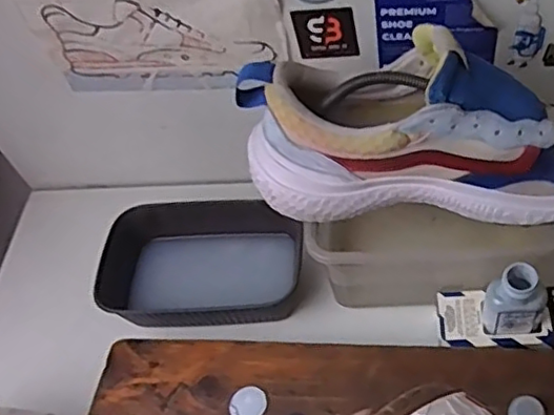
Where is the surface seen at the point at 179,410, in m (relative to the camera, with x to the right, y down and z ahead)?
(-0.069, 0.154, 0.511)

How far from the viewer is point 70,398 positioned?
2.218ft

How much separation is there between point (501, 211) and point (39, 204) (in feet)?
1.582

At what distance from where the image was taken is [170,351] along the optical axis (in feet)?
1.783

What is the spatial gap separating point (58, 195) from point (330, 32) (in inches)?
14.13

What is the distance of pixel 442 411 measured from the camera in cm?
21.4

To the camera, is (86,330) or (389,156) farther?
(86,330)

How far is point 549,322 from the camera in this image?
497mm

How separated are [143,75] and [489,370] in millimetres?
384

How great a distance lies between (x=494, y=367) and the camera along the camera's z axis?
1.555 feet

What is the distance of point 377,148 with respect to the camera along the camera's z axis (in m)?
0.448

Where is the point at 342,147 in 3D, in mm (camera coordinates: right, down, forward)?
(48, -42, 455)

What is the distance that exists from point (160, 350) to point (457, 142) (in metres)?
0.290

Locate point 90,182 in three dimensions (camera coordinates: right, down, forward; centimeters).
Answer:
(-18.7, -2.6, 75.0)

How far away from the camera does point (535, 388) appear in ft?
1.486

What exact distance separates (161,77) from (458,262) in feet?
0.990

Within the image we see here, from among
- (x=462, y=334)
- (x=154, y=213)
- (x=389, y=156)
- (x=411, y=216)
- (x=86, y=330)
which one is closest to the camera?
(x=389, y=156)

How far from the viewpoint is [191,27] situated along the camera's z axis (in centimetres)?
54.6

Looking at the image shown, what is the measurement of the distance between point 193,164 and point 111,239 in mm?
148

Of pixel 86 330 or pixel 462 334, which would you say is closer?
pixel 462 334

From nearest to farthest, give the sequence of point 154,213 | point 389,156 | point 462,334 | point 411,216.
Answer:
point 389,156, point 462,334, point 411,216, point 154,213

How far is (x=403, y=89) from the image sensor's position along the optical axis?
499 mm

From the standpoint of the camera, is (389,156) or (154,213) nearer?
(389,156)
